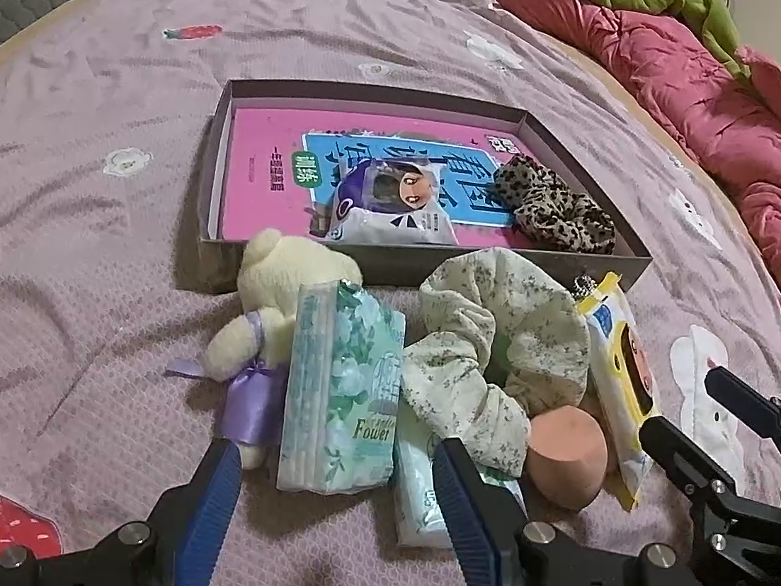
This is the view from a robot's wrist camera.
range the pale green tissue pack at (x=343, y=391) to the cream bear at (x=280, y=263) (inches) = 2.6
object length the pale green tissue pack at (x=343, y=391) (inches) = 2.9
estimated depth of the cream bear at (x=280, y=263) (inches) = 7.2
